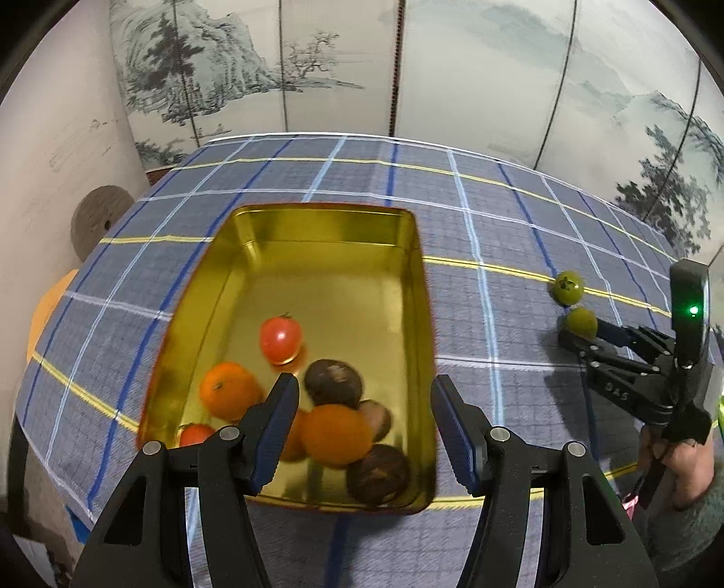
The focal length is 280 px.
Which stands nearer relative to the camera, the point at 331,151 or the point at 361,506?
the point at 361,506

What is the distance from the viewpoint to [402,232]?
0.257m

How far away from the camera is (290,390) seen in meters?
0.104

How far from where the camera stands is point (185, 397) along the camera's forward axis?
0.174 metres

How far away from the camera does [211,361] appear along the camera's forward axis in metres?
0.197

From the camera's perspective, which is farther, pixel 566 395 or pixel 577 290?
pixel 577 290

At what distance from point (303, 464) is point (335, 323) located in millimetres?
113

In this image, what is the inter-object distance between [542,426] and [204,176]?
0.570 meters

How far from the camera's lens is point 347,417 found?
143 mm

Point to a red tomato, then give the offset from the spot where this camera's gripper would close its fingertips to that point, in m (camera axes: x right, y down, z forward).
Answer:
(280, 339), offset (-0.056, -0.012, 0.054)

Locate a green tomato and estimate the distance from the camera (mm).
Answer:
(567, 286), 228 mm

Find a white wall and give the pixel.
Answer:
(59, 135)

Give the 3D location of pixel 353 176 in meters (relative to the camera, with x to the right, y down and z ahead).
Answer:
(-0.013, -0.189, 0.373)

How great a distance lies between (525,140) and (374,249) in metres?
0.793

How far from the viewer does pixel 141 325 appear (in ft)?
0.698

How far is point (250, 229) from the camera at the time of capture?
0.260 meters

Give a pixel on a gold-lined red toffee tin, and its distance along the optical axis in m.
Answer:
(326, 226), 0.263 m

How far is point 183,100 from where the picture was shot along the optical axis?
0.811m

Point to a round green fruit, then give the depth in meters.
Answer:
(581, 321), 0.200 meters

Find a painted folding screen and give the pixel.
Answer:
[407,68]

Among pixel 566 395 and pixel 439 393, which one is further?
pixel 566 395

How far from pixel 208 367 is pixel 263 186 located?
10.91 inches

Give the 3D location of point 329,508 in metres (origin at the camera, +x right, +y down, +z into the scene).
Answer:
(-0.016, 0.098, 0.108)
